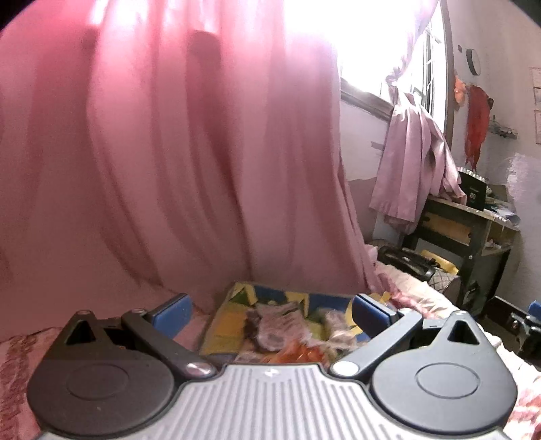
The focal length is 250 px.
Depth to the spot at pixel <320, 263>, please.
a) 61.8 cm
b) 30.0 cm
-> a
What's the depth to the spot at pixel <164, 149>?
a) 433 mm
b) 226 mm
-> a
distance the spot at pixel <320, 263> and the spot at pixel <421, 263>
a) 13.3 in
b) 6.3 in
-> a
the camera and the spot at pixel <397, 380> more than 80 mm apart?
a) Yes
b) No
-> b
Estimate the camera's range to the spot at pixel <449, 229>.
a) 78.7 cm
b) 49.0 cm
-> a
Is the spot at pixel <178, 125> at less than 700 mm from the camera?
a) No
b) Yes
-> b
